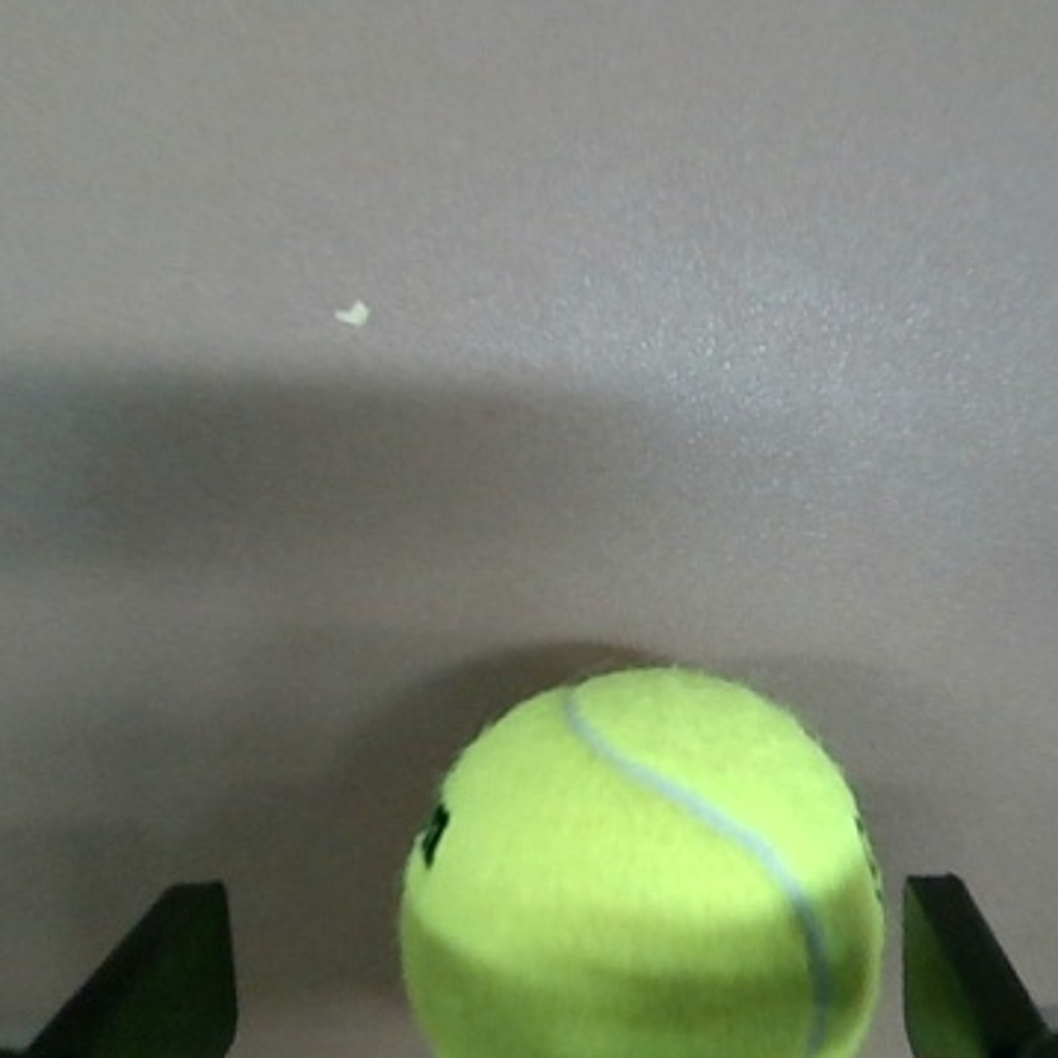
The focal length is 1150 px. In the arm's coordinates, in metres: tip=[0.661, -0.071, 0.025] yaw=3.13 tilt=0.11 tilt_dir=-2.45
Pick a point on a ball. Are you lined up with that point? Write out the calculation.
Ball: at (645, 923)
Where the gripper would land: (570, 908)
Offset right in the image ≈ 0.008 m
Offset up in the image ≈ 0.012 m
Image right, in the arm's axes = (cos(yaw), sin(yaw)) = (cos(3.13), sin(3.13)) = (-1.000, 0.012)
Image up, in the arm's axes = (-sin(yaw), cos(yaw)) = (-0.012, -1.000)
Move = offset right · image right + offset up · image up = 0.008 · (-1.000, 0.012) + 0.012 · (-0.012, -1.000) = (-0.008, -0.012) m
Goal = tip + move = (0.661, -0.071) + (-0.008, -0.012) = (0.653, -0.083) m
Length of the move = √((-0.008)² + (-0.012)²) = 0.014 m
Lined up (within 0.02 m)? 0.014 < 0.02, so yes
